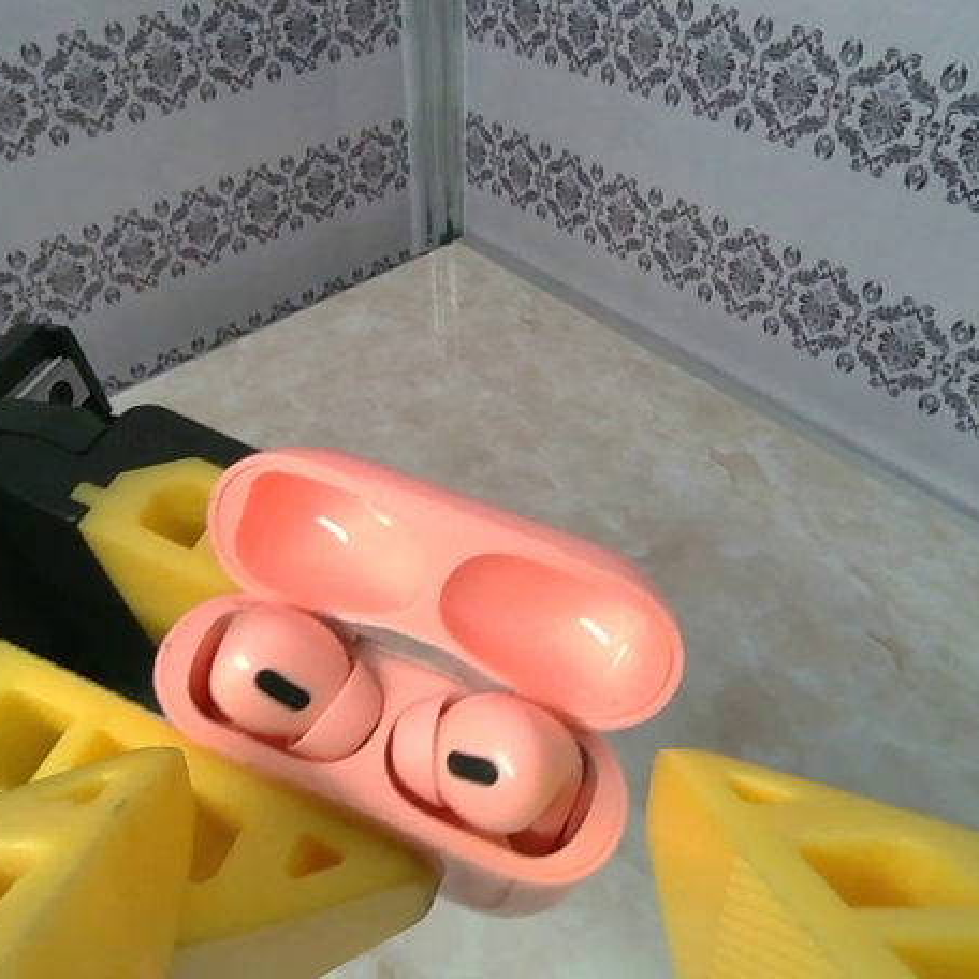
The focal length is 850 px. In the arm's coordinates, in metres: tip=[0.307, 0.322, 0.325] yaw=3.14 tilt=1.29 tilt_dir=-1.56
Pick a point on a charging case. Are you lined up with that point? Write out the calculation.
Charging case: at (554, 851)
Where the gripper would land if lowered vertically: (421, 800)
Gap right in the image ≈ 0.015 m
Gap up in the image ≈ -0.003 m
Image right, in the arm's axes = (cos(yaw), sin(yaw)) = (cos(3.14), sin(3.14)) = (-1.000, 0.002)
Image up, in the arm's axes = (-sin(yaw), cos(yaw)) = (-0.002, -1.000)
Move = gap right · image right + gap up · image up = 0.015 · (-1.000, 0.002) + (-0.003) · (-0.002, -1.000) = (-0.015, 0.003) m
New position = tip + move = (0.307, 0.322) + (-0.015, 0.003) = (0.292, 0.325) m
Distance to move = √((-0.015)² + 0.003²) = 0.015 m
Lined up (within 0.02 m)? 0.015 < 0.02, so yes
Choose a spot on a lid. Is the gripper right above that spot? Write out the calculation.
Lid: at (447, 572)
Where the gripper would land if lowered vertically: (421, 800)
Gap right in the image ≈ 0.004 m
Gap up in the image ≈ 0.022 m
Image right, in the arm's axes = (cos(yaw), sin(yaw)) = (cos(3.14), sin(3.14)) = (-1.000, 0.002)
Image up, in the arm's axes = (-sin(yaw), cos(yaw)) = (-0.002, -1.000)
Move = gap right · image right + gap up · image up = 0.004 · (-1.000, 0.002) + 0.022 · (-0.002, -1.000) = (-0.004, -0.022) m
New position = tip + move = (0.307, 0.322) + (-0.004, -0.022) = (0.303, 0.300) m
Distance to move = √((-0.004)² + (-0.022)²) = 0.022 m
Lined up (within 0.02 m)? 0.022 ≥ 0.02, so no
